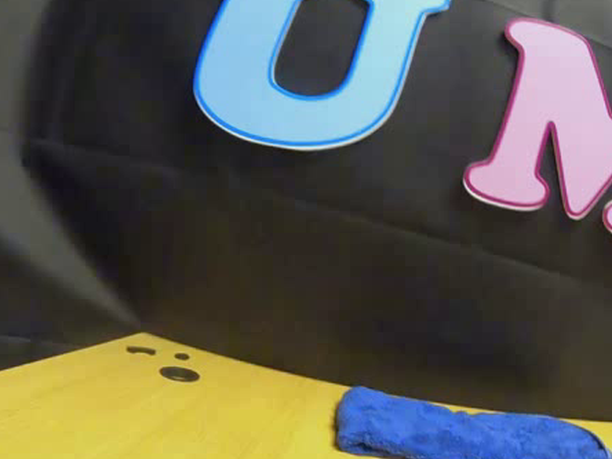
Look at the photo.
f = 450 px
1. Depth to the surface at [448, 204], please. (Unit: cm) Reply in plain English.
Estimated at 54.9 cm.
2. Depth to the surface at [609, 195], please. (Unit: cm) Reply in plain English.
Estimated at 49.8 cm.
3. Depth to the surface at [455, 265], please. (Unit: cm) Reply in plain English.
Estimated at 55.1 cm.
4. Depth to the surface at [529, 160], please. (Unit: cm) Reply in plain English.
Estimated at 52.0 cm.
5. Depth to the surface at [203, 3], please. (Unit: cm) Reply in plain English.
Estimated at 59.0 cm.
6. Depth to the surface at [102, 28], please. (Unit: cm) Reply in plain English.
Estimated at 60.9 cm.
